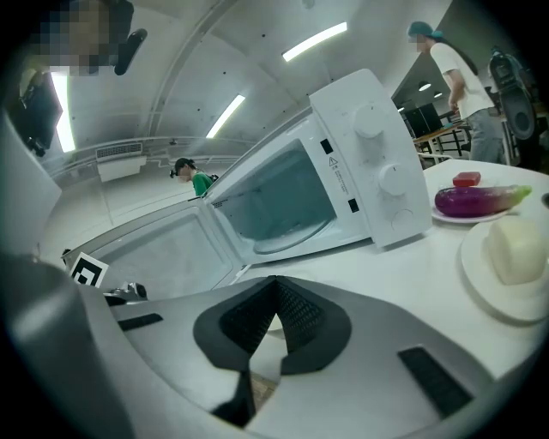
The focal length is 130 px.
<question>Depth reading at point 174,158? [cm] Leave out the unit.</question>
<answer>240.4</answer>
<question>Can you tell if point 210,200 is closer to the camera than point 256,200?</question>
<answer>Yep.</answer>
<question>How far into the scene is point 210,285, counting from the camera? [cm] Leave out the unit.</question>
<answer>26.6</answer>
<question>Distance between point 174,158 and point 210,200 please
[cm] Leave out the unit.</question>
<answer>327.6</answer>
<question>From where the camera sits, does point 196,162 lie nearer than point 286,134?</question>
<answer>Nope.</answer>
<question>How far into the scene is point 158,242, counting from the camera? [cm] Leave out the unit.</question>
<answer>21.0</answer>
